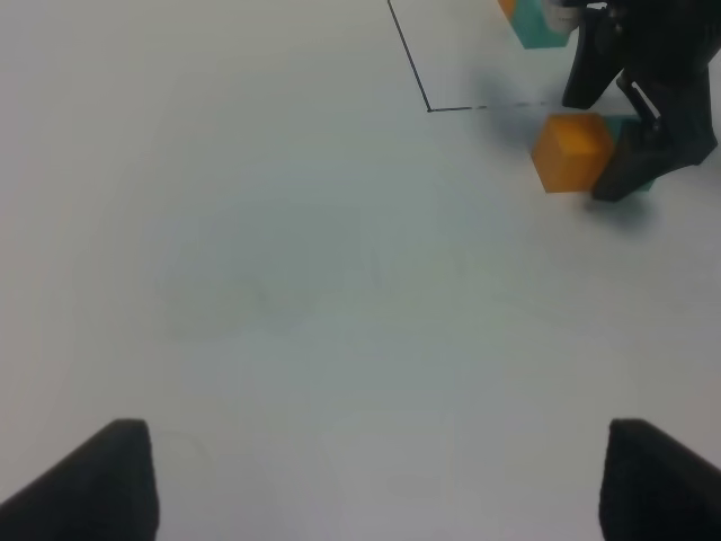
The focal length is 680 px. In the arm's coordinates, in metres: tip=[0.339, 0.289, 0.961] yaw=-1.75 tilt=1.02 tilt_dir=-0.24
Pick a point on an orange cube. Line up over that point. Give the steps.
Orange cube: at (571, 154)
Spot straight below the gripper: below the image
Offset right in the image ≈ 0.160 m
Offset up in the image ≈ 0.288 m
Image right, in the arm's axes = (cos(yaw), sin(yaw)) = (cos(-1.75), sin(-1.75)) = (-0.178, -0.984)
Image up, in the arm's axes = (-sin(yaw), cos(yaw)) = (0.984, -0.178)
Move = offset right × image right + offset up × image up = 0.160 × (-0.178, -0.984) + 0.288 × (0.984, -0.178) = (0.255, -0.209) m
Goal = tip + move = (0.339, 0.289) + (0.255, -0.209) = (0.594, 0.080) m
Distance to move = √(0.255² + (-0.209)²) = 0.330 m
Already lined up (within 0.02 m)? 0.330 ≥ 0.02, so no
